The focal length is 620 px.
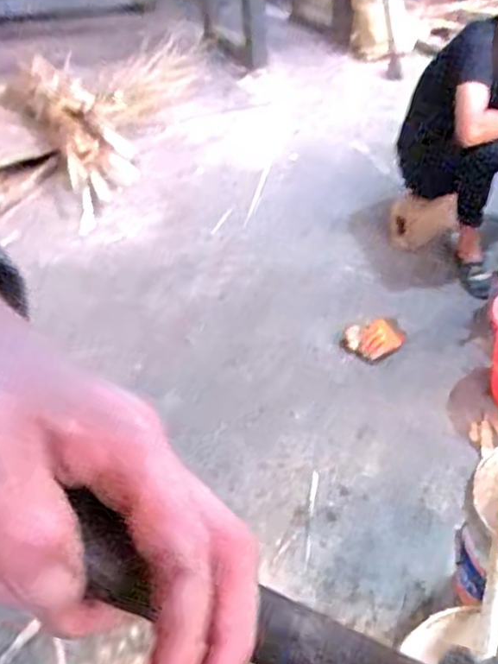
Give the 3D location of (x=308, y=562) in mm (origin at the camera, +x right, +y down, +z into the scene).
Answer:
(130, 502, 1311)

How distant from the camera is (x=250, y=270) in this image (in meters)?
2.36

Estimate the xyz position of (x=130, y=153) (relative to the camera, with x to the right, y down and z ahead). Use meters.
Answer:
(-0.414, -0.657, 2.583)

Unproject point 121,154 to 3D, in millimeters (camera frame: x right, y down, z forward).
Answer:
(-442, -639, 2549)

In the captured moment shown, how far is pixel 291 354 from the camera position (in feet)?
6.20

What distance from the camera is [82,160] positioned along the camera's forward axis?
98.43 inches

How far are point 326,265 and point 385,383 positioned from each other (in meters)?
0.65

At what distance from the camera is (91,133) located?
2.53 m

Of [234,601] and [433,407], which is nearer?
[234,601]

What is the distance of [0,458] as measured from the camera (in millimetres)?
177

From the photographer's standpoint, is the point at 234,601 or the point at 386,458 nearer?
the point at 234,601

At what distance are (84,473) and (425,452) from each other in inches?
55.87

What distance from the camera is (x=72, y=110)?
2521 millimetres

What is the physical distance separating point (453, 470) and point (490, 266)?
33.69 inches

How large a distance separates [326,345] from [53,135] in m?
1.39

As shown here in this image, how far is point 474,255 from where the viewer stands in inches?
81.90

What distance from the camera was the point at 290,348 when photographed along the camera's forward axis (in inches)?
75.19

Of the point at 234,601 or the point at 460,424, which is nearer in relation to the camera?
the point at 234,601

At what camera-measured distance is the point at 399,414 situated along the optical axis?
1635 millimetres

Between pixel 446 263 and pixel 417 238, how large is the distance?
152 mm

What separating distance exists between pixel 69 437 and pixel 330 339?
1.69 meters
